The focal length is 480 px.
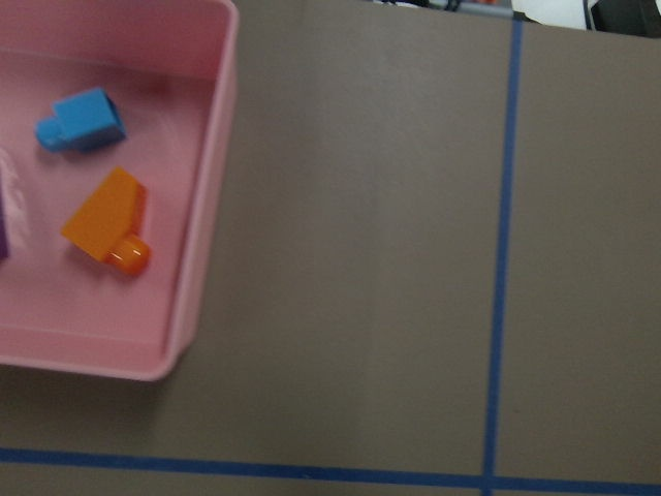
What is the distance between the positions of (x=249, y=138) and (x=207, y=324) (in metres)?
0.154

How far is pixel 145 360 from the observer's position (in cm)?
32.0

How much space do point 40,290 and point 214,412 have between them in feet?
0.531

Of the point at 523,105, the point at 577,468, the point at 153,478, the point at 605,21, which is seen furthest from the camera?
the point at 605,21

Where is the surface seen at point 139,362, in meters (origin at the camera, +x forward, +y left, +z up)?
(0.308, 0.124, -0.075)

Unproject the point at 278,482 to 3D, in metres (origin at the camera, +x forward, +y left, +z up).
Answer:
(0.362, 0.041, -0.179)

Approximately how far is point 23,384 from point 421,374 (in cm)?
30.3

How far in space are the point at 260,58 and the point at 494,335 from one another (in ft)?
0.995

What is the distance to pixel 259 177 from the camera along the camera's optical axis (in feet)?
1.283

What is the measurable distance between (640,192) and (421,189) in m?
0.199

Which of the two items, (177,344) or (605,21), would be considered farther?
(605,21)

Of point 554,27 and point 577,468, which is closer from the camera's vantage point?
point 577,468

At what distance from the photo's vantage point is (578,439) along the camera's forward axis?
389 millimetres

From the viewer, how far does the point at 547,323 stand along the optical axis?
399mm

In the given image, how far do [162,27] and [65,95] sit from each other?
114 millimetres

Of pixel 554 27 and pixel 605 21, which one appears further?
pixel 605 21

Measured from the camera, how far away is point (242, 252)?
15.03 inches

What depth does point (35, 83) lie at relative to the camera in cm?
38.5

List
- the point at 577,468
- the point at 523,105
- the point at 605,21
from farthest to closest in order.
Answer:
the point at 605,21
the point at 523,105
the point at 577,468

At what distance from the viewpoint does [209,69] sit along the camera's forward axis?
0.382 meters

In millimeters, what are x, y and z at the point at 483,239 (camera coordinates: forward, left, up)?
(403, -128, 6)

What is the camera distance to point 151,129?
38.8cm

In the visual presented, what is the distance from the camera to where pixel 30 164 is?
376 millimetres
